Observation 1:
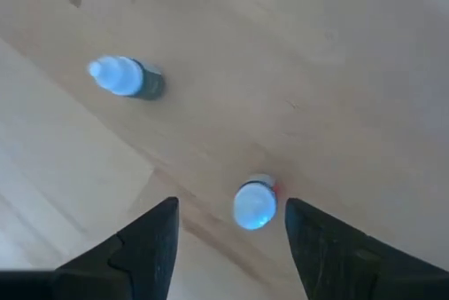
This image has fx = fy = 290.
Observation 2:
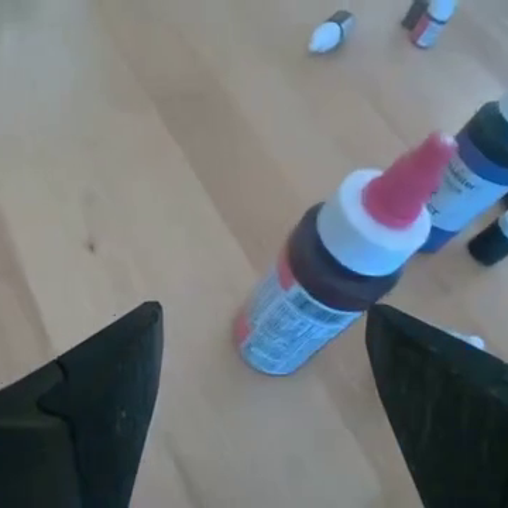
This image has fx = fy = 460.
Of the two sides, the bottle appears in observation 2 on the right.
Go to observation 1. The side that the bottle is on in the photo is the left.
